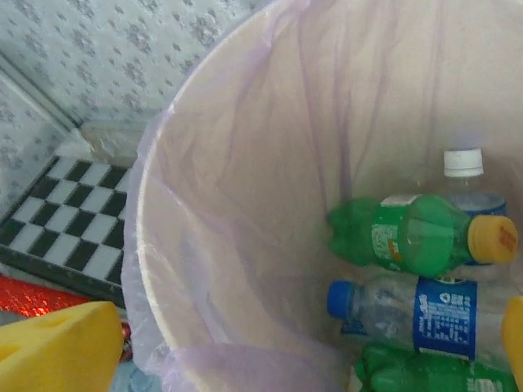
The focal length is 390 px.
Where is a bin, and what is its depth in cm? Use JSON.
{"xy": [237, 191], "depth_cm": 24.3}
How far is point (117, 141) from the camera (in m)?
0.71
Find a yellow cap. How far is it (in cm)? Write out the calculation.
Location: (493, 239)
Opposite edges: (468, 240), (517, 240)
Size in pixels = 517 - 468 = 49 px
Actual size ≈ 3.0 cm
Depth = focal length × actual size / size in pixels = 390 × 3.0 / 49 = 23.9 cm
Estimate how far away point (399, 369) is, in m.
0.28
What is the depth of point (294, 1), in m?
0.23
